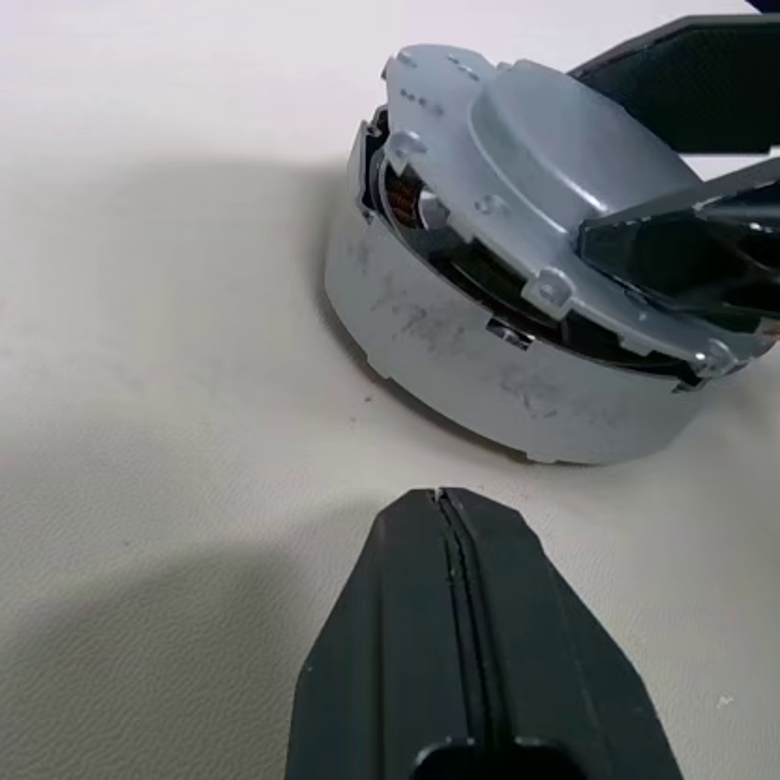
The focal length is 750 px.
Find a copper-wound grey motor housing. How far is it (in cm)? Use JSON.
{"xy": [462, 289], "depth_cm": 12.1}
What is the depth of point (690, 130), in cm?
15.7
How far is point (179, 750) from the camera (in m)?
0.090
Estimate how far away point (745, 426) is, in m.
0.177
